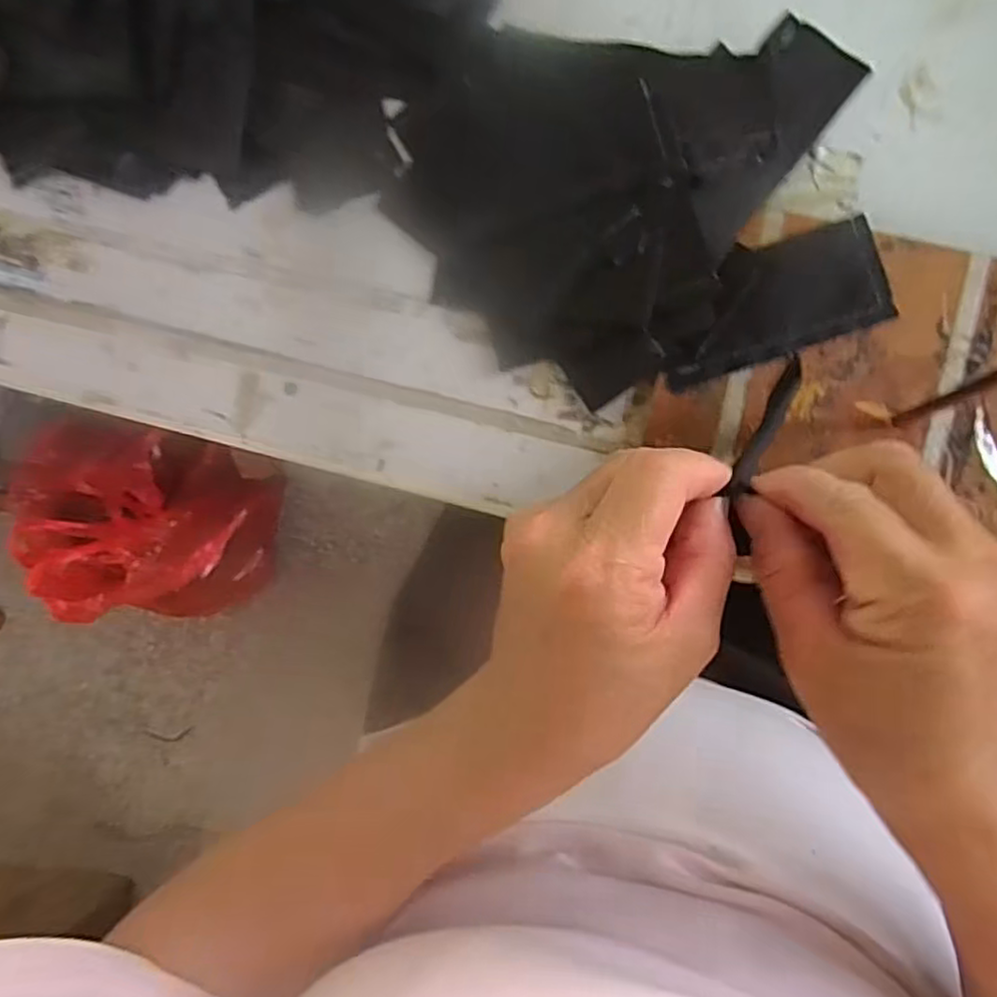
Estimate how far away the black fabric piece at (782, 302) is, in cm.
32.7
